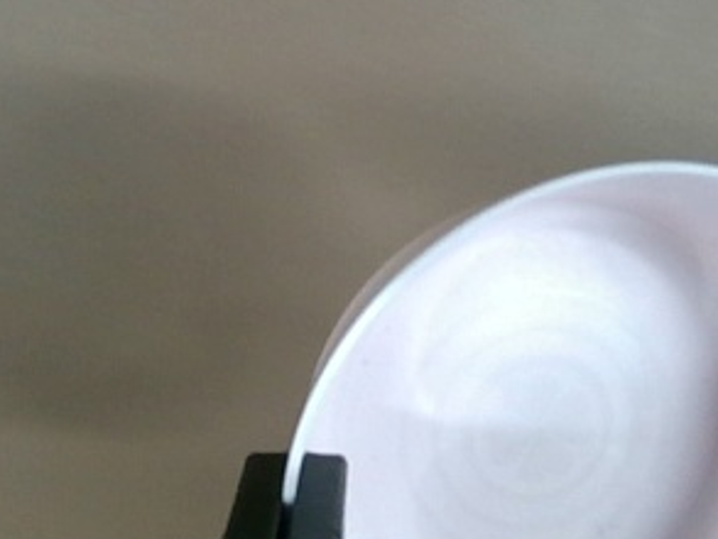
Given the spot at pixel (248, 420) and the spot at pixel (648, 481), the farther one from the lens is the spot at pixel (248, 420).
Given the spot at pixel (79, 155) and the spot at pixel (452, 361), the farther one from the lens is the spot at pixel (79, 155).
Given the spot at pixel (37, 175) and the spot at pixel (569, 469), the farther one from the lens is the spot at pixel (37, 175).
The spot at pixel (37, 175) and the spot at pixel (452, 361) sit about 17 centimetres from each other.
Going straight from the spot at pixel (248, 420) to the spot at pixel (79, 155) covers 11 centimetres.
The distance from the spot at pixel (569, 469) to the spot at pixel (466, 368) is 3 centimetres.
